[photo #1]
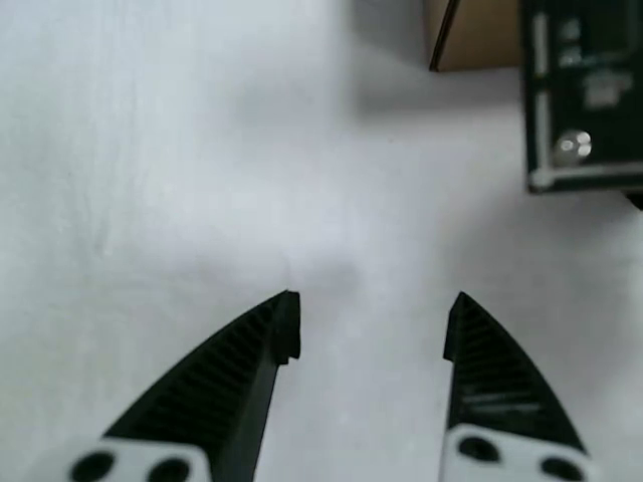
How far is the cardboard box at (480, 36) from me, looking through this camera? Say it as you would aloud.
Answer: one hundred sixty-one millimetres
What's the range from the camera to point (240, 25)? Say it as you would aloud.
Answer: one hundred ninety-four millimetres
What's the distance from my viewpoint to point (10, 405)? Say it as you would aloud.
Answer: one hundred sixty-nine millimetres
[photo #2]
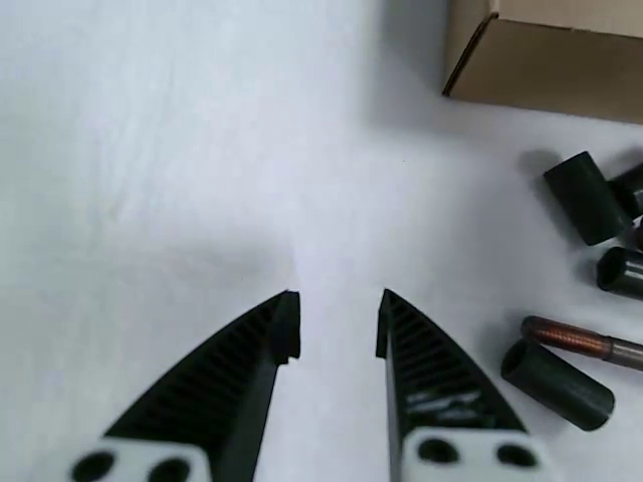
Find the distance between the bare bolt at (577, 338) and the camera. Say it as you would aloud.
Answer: one hundred seventy-four millimetres
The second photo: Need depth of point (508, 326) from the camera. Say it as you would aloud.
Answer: one hundred eighty millimetres
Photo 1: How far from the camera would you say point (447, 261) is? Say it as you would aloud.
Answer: one hundred sixty-nine millimetres
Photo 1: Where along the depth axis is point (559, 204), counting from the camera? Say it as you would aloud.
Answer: one hundred seventy-one millimetres
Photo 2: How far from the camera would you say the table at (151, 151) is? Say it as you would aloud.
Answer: one hundred ninety-two millimetres
